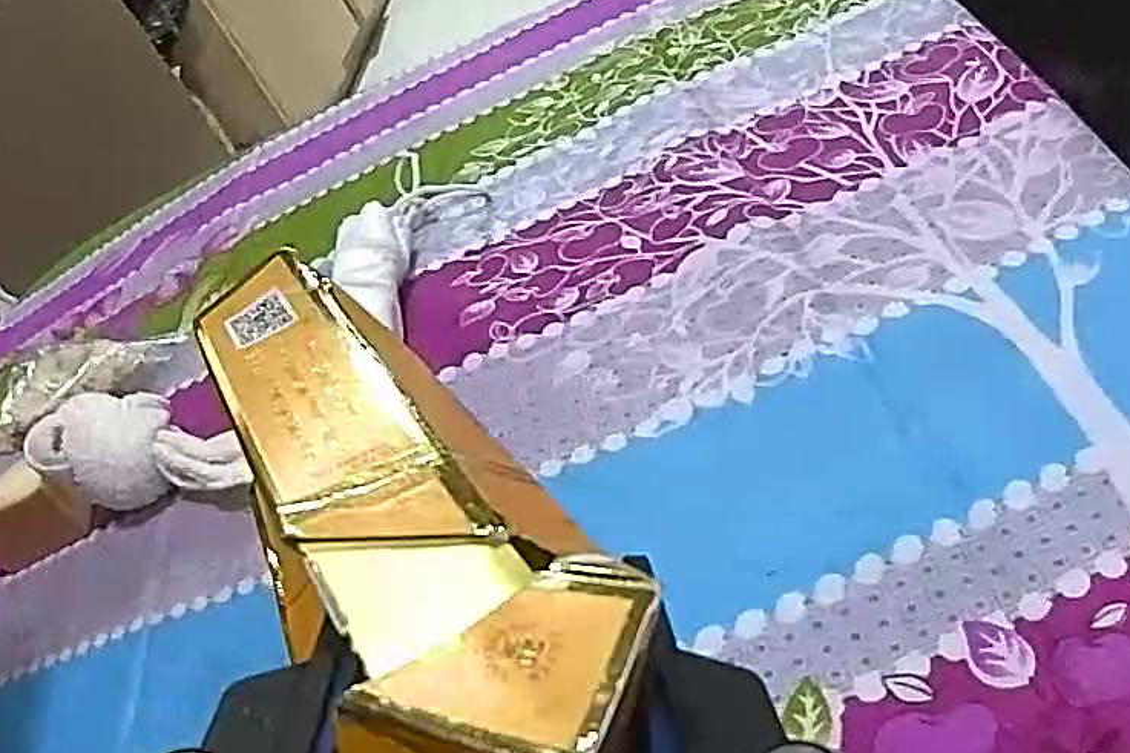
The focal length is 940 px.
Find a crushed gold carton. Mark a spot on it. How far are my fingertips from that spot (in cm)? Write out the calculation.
Where the fingertips would meet: at (505, 625), depth ~ 12.9 cm
Crushed gold carton: at (502, 641), depth ~ 9.7 cm
Ahead = object depth - fingertip depth = 9.7 - 12.9 = -3.2 cm
Right of the fingertips ~ -0.1 cm
Down from the fingertips ~ -0.7 cm
Total distance = sqrt(ahead**2 + right**2 + down**2) = sqrt((-3.2)**2 + (-0.1)**2 + (-0.7)**2) = 3.3 cm
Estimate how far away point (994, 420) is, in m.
0.18
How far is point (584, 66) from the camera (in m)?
0.41
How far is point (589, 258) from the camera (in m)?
0.30
